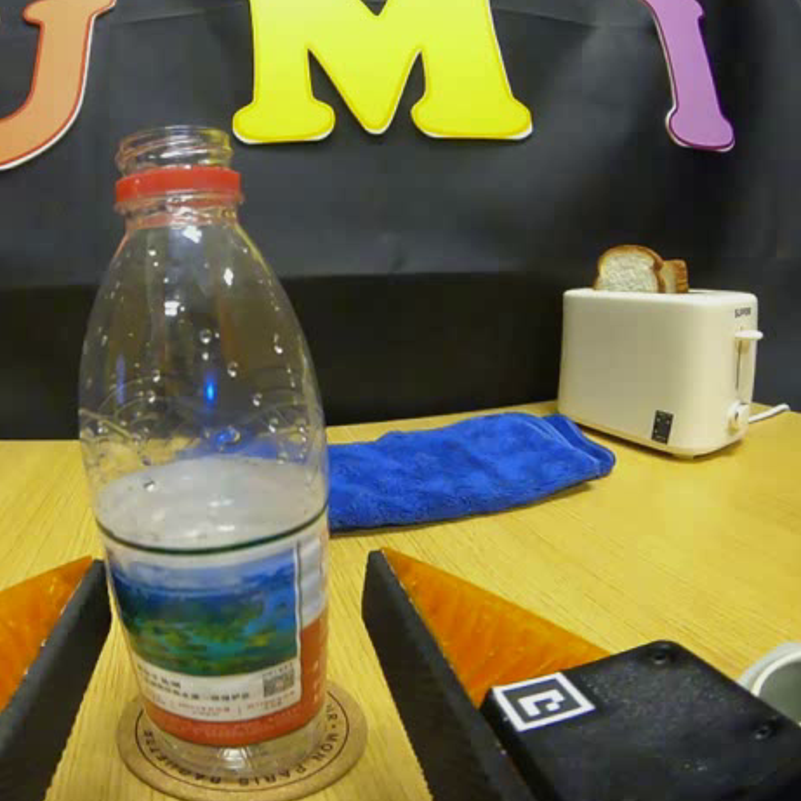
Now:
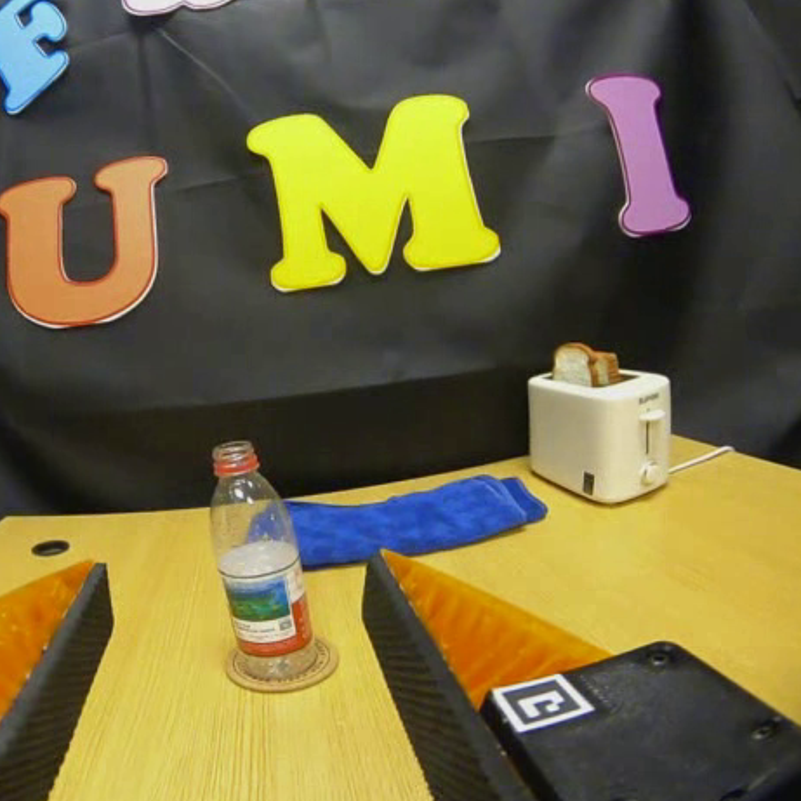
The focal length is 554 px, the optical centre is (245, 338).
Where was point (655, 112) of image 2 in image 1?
[699, 28]
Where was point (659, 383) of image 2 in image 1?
[745, 299]
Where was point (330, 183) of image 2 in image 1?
[324, 24]
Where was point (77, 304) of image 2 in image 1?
out of view
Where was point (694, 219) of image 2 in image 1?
[737, 147]
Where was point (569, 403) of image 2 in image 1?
[636, 315]
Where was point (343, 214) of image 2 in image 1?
[336, 59]
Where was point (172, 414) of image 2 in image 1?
[76, 297]
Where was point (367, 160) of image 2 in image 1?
[372, 6]
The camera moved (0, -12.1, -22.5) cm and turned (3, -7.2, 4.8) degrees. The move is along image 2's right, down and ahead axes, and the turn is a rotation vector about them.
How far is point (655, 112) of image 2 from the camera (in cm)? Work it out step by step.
In image 1: (699, 28)
Lens distortion: too large to triangulate
Depth: about 64.3 cm
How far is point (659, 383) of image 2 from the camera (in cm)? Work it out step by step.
In image 1: (745, 299)
Lens distortion: too large to triangulate
Depth: about 50.7 cm
